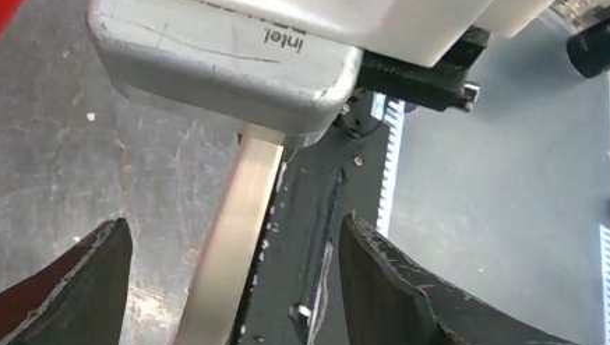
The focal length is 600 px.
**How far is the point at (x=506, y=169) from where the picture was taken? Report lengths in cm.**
approx. 74.6 centimetres

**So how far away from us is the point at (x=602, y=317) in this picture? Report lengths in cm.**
approx. 76.2 centimetres

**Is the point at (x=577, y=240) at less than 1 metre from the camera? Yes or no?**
yes

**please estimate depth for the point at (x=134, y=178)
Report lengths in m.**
approx. 0.465 metres

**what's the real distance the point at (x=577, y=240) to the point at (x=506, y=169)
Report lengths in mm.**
approx. 136 millimetres

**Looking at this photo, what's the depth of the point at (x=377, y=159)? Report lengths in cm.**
approx. 62.3 centimetres

